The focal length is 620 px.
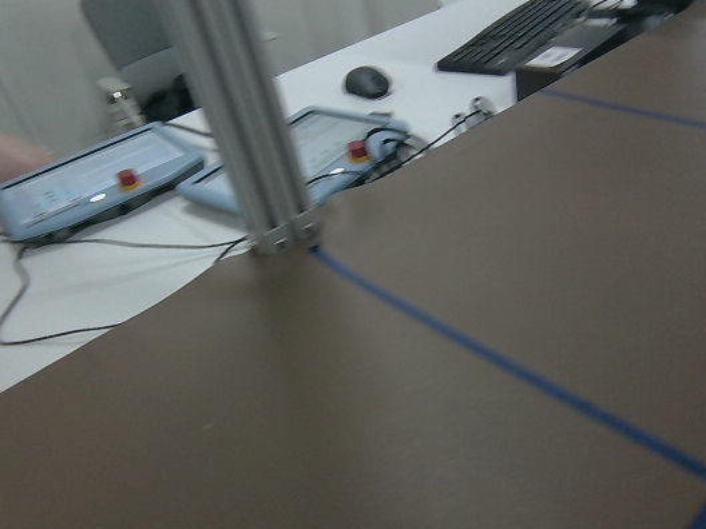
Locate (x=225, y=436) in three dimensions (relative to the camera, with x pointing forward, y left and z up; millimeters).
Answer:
(392, 81, -109)

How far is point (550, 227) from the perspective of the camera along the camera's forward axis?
0.50 meters

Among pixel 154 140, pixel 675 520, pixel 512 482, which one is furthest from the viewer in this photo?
pixel 154 140

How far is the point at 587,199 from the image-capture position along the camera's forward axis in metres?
0.52

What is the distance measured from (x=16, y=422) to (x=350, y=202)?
0.33 meters

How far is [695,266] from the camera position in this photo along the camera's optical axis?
434 mm

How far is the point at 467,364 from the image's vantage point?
1.313 ft

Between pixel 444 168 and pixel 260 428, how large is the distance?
335mm

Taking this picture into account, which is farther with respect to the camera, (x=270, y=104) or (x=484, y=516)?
(x=270, y=104)

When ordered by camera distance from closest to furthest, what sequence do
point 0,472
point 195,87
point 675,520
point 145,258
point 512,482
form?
1. point 675,520
2. point 512,482
3. point 0,472
4. point 195,87
5. point 145,258

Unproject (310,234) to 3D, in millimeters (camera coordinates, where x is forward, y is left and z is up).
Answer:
(558, 38, 27)

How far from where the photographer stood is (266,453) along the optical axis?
1.225 ft

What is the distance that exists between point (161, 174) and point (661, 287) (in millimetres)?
649

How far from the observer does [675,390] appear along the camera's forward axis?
35.2 centimetres

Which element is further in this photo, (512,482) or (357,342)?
(357,342)

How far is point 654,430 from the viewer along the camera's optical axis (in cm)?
33.3

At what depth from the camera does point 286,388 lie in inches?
16.26

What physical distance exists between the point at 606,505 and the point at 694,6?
80.7 cm

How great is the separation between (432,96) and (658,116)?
43.4cm

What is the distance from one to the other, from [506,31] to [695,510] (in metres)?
1.01

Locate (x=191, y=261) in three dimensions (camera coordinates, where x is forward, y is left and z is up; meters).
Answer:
(0.680, 0.176, 0.004)

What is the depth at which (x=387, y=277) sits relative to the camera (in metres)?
0.49

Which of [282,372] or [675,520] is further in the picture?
[282,372]
